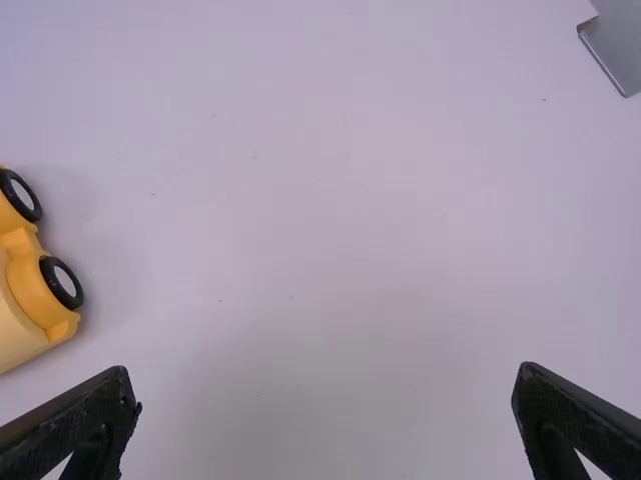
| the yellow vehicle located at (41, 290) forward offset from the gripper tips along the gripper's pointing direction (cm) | 6.4 |
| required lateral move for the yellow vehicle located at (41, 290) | left |
